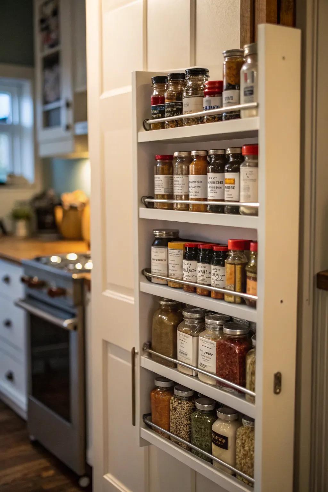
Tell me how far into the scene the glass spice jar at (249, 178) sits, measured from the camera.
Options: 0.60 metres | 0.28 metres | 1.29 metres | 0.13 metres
1.29 metres

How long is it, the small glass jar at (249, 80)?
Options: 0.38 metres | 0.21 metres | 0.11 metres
0.11 metres

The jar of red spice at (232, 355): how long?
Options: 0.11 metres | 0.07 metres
0.11 metres

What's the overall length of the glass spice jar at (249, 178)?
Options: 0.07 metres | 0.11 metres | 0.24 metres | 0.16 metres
0.11 metres

